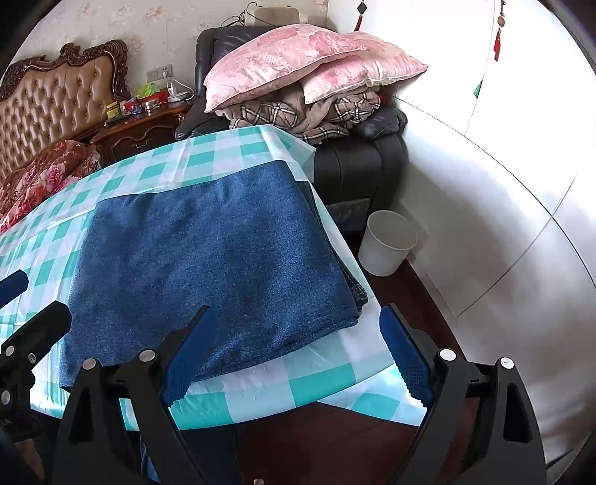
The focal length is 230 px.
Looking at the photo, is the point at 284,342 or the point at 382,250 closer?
the point at 284,342

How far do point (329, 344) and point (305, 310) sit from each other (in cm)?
4.6

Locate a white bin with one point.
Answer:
(387,243)

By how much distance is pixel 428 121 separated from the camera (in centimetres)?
67.3

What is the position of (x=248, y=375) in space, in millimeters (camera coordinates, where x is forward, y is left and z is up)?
(170, 43, -109)

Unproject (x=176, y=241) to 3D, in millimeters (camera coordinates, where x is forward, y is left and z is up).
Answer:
(222, 132, 6)

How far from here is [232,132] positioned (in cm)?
50.2

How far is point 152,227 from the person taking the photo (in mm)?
232

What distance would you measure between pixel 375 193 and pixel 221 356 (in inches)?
34.88

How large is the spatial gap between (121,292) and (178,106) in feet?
3.542

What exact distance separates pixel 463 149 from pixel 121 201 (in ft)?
2.993

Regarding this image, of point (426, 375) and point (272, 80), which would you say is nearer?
point (426, 375)

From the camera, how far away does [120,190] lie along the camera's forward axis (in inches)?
13.84

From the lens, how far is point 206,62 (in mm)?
819

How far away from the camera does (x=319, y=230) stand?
0.231m

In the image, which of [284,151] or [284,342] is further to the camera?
[284,151]

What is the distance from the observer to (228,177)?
0.264m

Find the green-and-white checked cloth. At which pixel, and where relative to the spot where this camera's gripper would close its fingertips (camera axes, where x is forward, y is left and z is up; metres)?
[317,377], offset (0.044, -0.014, -0.074)

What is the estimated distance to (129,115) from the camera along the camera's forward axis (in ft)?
2.776
